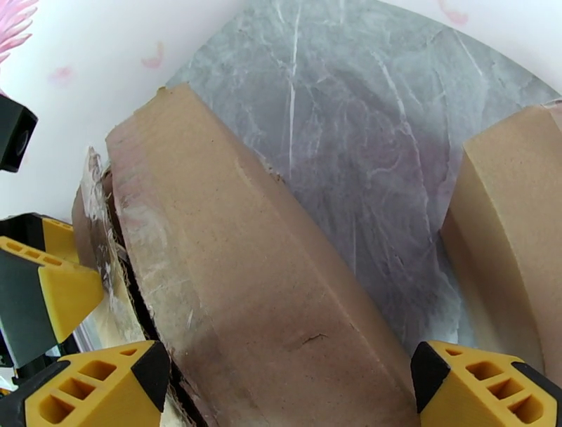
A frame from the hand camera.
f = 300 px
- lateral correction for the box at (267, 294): Left
